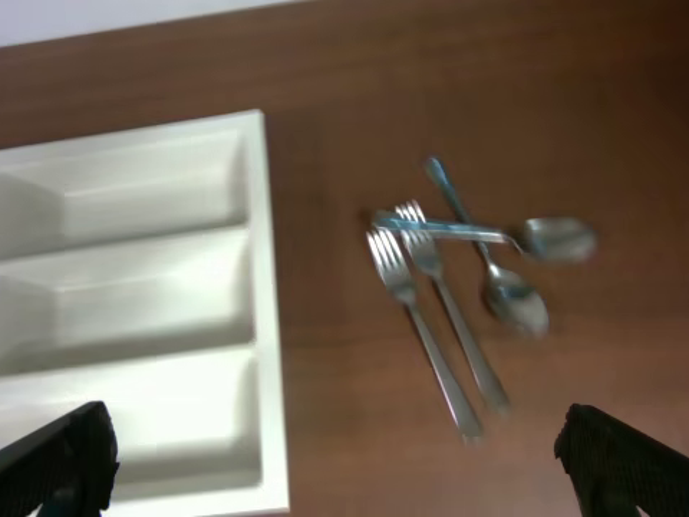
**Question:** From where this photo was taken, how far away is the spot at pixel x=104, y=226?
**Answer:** Looks like 45.5 centimetres.

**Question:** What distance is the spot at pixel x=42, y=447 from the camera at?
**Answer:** That's 7.2 centimetres.

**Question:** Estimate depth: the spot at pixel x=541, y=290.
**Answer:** I'd say 40.7 centimetres.

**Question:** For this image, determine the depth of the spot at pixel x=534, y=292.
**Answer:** 39.7 centimetres from the camera.

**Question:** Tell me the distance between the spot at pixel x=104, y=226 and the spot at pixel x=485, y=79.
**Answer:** I'd say 41.7 centimetres.

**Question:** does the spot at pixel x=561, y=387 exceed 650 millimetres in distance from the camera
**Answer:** Nope.

